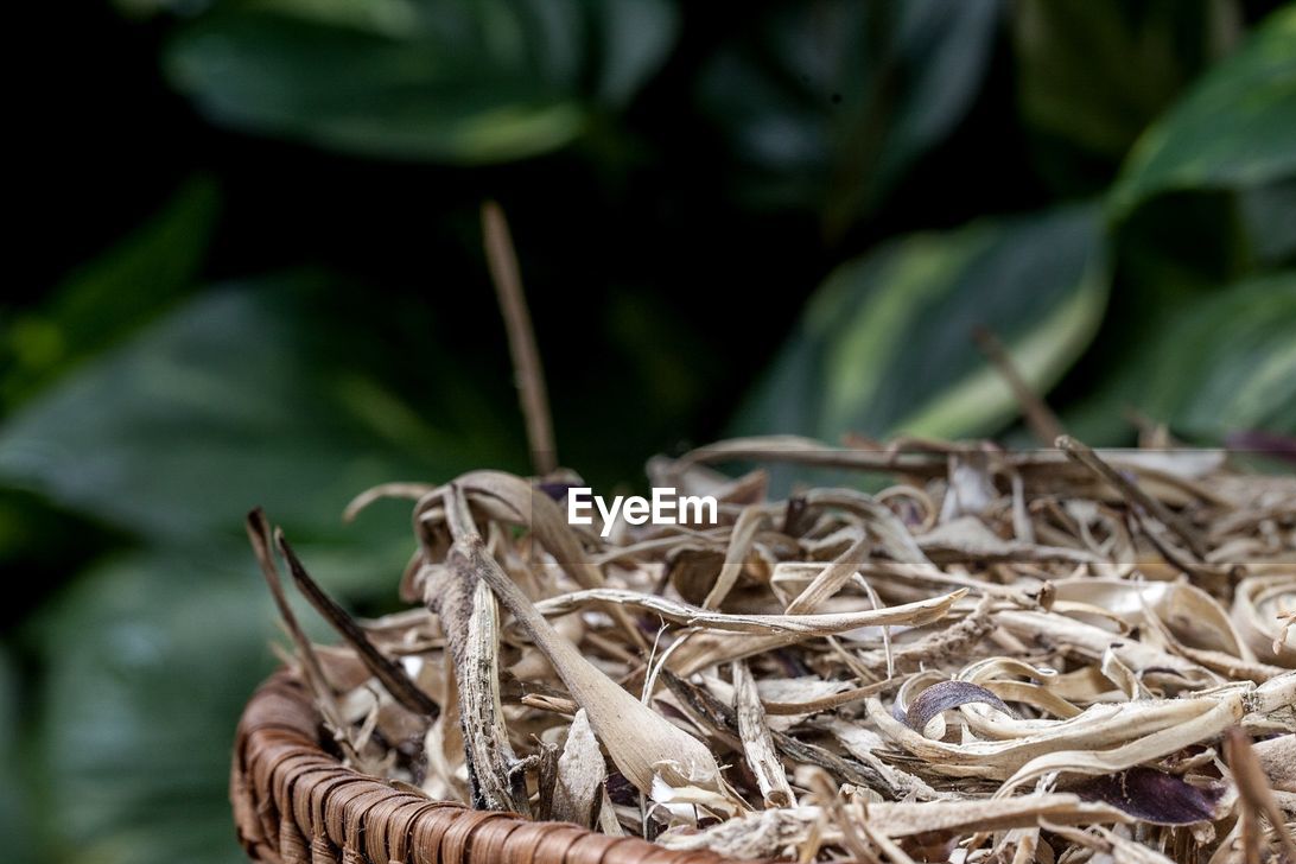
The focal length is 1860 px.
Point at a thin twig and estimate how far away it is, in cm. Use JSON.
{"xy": [520, 337], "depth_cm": 39.1}
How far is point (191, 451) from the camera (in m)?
0.581
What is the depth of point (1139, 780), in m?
0.265
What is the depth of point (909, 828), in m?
0.255
